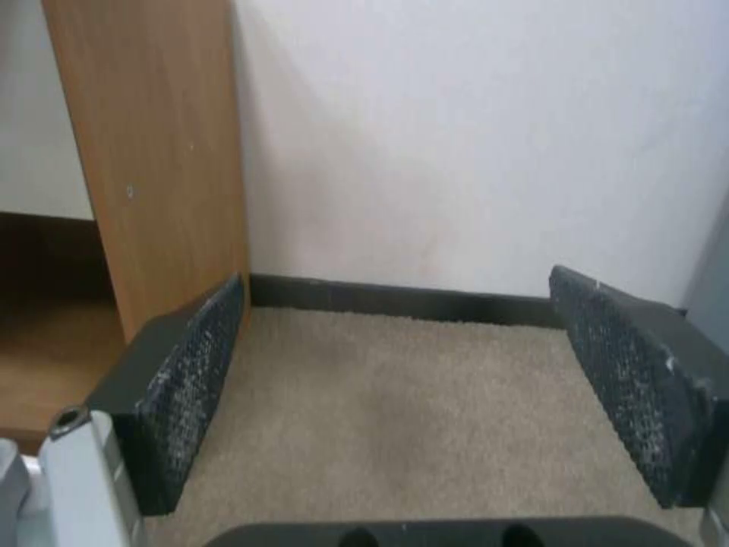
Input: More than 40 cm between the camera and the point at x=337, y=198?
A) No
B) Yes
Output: B) Yes
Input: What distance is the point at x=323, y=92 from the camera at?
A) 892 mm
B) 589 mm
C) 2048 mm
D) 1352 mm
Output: B) 589 mm
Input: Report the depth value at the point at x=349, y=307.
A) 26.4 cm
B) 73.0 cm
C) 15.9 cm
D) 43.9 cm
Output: B) 73.0 cm
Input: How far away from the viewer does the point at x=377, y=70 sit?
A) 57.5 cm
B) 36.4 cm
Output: A) 57.5 cm
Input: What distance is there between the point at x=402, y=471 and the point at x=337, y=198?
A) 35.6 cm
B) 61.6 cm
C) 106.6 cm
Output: A) 35.6 cm
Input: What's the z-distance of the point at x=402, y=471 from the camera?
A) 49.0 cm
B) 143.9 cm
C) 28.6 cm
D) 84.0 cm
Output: A) 49.0 cm
